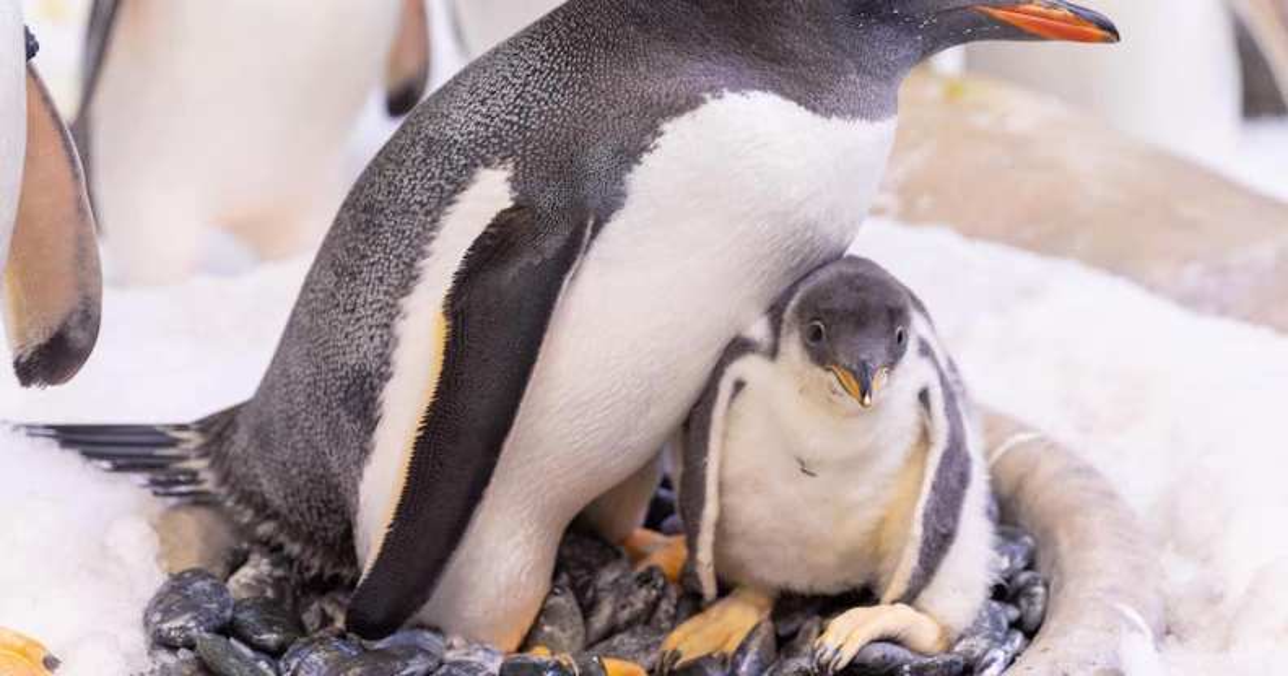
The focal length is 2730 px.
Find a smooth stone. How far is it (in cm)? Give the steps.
Pixel: (187, 608)
Endpoints: (148, 631), (226, 587)
Size in the image = √((226 - 148)² + (631 - 587)²) = 90 px
True size ≈ 4.8 cm
Distance = focal length · true size / size in the image = 2730 · 4.8 / 90 = 145.6 cm
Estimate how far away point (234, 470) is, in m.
1.577
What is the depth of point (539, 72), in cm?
144.1
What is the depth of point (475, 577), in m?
1.466
